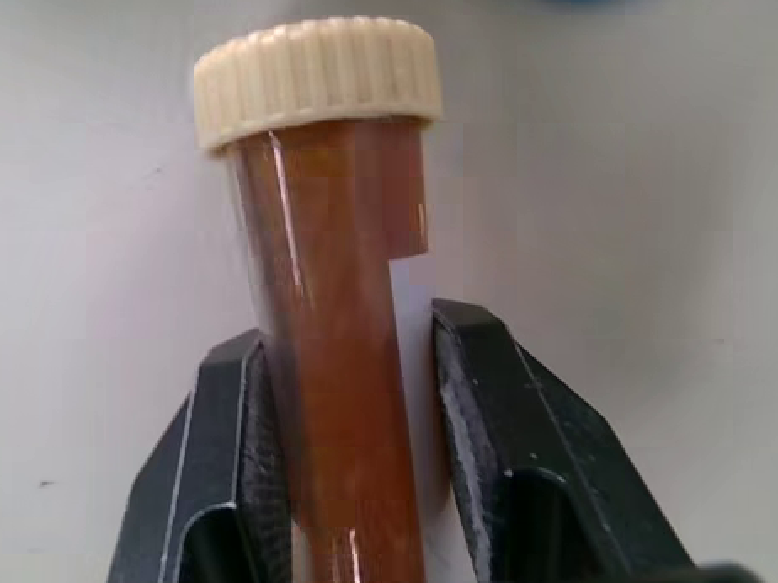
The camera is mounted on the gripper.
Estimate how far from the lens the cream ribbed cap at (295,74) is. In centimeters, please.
It's 7.7 centimeters away.
